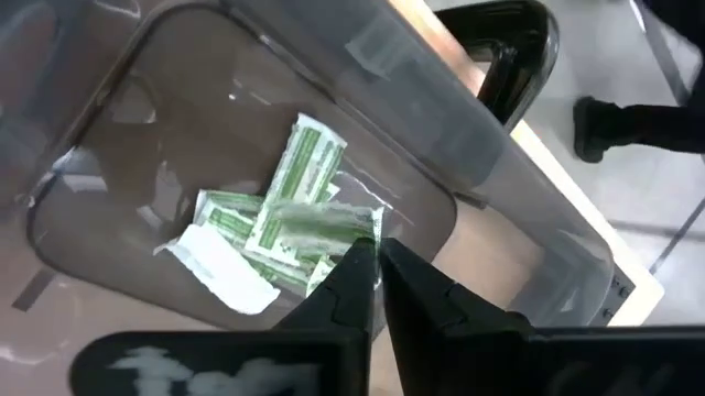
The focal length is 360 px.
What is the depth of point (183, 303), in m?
0.164
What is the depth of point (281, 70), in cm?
14.9
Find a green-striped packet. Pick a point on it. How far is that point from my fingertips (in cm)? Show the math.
Where the fingertips would meet: pixel (386, 259), depth ≈ 10.9 cm
Green-striped packet: pixel (306, 168), depth ≈ 16.7 cm
Ahead = object depth − fingertip depth = 16.7 − 10.9 = 5.8 cm
Right of the fingertips ≈ -3.2 cm
Down from the fingertips ≈ -3.2 cm
Straight-line distance = √(ahead² + right² + down²) = √(5.8² + (-3.2)² + (-3.2)²) = 7.4 cm
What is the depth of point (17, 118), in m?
0.119
